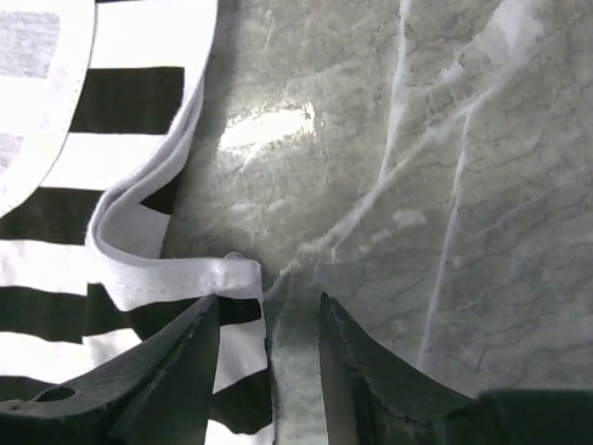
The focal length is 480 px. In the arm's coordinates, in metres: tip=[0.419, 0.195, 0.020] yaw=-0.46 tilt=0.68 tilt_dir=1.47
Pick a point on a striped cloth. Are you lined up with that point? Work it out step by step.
Striped cloth: at (44, 82)
Going straight down, the gripper lands at: (273, 303)
Error right in the image ≈ -0.076 m
Error up in the image ≈ 0.070 m
Image right, in the arm's axes = (cos(yaw), sin(yaw)) = (cos(-0.46), sin(-0.46)) = (0.896, -0.444)
Image up, in the arm's axes = (-sin(yaw), cos(yaw)) = (0.444, 0.896)
Move = error right · image right + error up · image up = -0.076 · (0.896, -0.444) + 0.070 · (0.444, 0.896) = (-0.037, 0.096) m
New position = tip + move = (0.419, 0.195) + (-0.037, 0.096) = (0.382, 0.291) m
Distance to move = √((-0.037)² + 0.096²) = 0.103 m
Lined up (within 0.02 m)? 0.103 ≥ 0.02, so no
